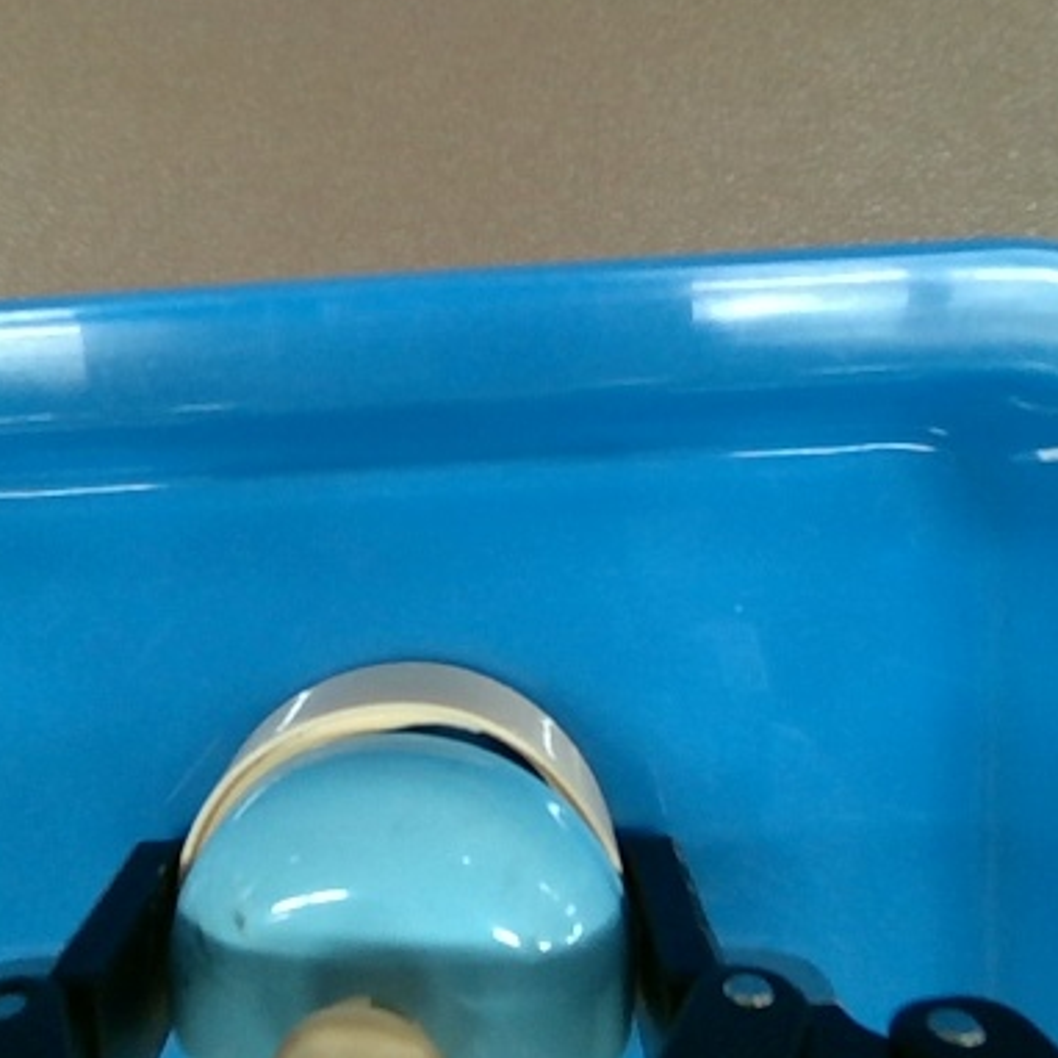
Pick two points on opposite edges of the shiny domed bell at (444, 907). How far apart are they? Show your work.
Real span: about 5.4 cm
Opposite edges: (175, 907), (627, 907)
Span in pixels = 627 - 175 = 452 px
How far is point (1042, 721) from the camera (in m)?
0.139
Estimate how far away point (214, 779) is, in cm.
15.4
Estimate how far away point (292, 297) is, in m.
0.112
